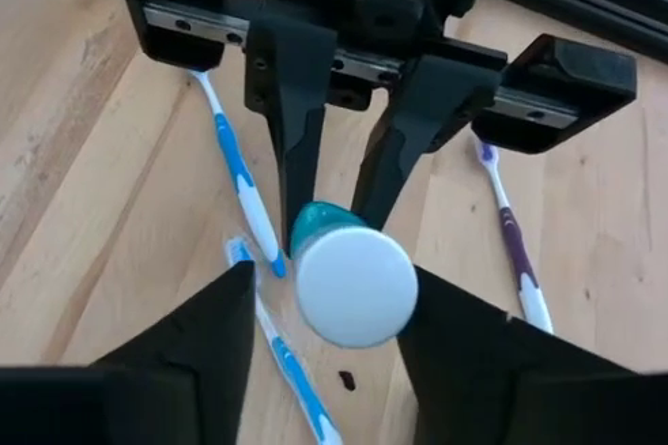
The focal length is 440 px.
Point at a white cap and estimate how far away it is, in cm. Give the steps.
Position in the image: (354, 274)
Edges: (357, 227), (357, 347)
Size in the image = 347 − 227 = 120 px
True size ≈ 2.2 cm
Distance = focal length × true size ÷ size in the image = 440 × 2.2 ÷ 120 = 8.1 cm
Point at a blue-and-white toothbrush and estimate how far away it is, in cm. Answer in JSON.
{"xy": [312, 406], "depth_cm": 24.8}
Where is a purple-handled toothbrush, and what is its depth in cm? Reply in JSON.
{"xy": [532, 301], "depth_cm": 29.7}
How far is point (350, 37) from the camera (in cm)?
16.0
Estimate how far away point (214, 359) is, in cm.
6.4
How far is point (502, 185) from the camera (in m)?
0.334
